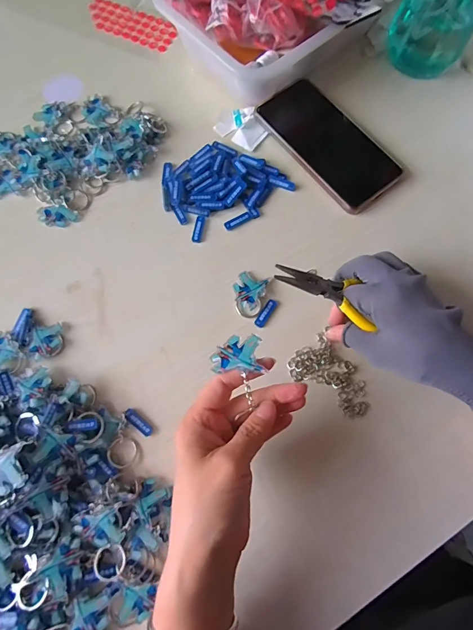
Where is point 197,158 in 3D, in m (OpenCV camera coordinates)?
(-0.042, -0.170, 0.391)

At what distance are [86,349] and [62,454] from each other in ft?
0.307

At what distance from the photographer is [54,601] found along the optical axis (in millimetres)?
267

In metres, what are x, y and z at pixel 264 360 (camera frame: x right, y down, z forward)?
(0.021, 0.033, 0.262)

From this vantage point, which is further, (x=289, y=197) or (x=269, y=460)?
(x=289, y=197)

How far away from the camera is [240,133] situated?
40.3 centimetres

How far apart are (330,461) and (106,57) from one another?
1.737 feet

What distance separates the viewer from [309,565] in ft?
0.925

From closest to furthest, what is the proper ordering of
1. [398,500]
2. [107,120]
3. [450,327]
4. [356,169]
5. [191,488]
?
[191,488] < [450,327] < [398,500] < [356,169] < [107,120]

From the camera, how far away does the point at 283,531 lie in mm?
291

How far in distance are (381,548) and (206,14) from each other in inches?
20.52

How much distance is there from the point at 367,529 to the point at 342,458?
56mm

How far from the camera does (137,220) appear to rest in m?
0.373

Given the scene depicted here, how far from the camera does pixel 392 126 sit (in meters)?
0.404

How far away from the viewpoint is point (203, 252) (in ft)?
1.190

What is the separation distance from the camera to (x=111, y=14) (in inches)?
18.17

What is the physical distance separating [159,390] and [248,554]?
0.149 meters

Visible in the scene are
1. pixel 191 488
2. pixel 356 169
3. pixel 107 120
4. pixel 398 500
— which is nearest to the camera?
pixel 191 488

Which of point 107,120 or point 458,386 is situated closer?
point 458,386

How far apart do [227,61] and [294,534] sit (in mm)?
438

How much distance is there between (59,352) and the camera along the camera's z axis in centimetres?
33.4

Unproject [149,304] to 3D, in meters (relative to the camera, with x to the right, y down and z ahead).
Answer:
(-0.084, -0.010, 0.348)

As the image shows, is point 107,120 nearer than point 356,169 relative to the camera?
No
